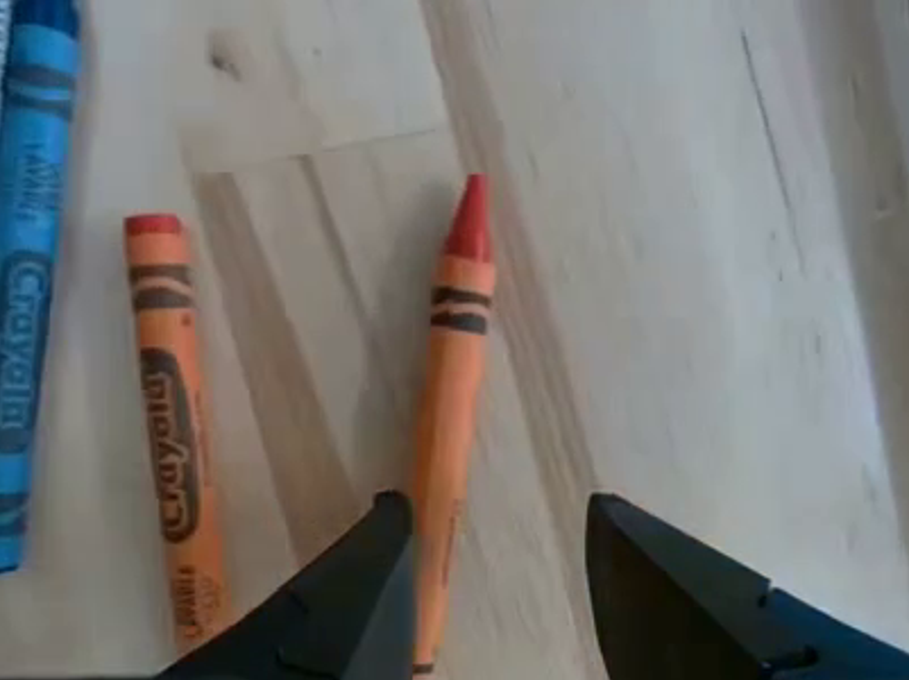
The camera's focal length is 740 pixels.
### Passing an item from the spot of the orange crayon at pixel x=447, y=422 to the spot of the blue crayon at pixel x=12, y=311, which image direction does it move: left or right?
left

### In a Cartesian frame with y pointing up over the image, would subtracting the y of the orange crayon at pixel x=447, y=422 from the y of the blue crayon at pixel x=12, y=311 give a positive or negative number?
positive

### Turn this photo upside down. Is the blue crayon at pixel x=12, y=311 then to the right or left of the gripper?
right

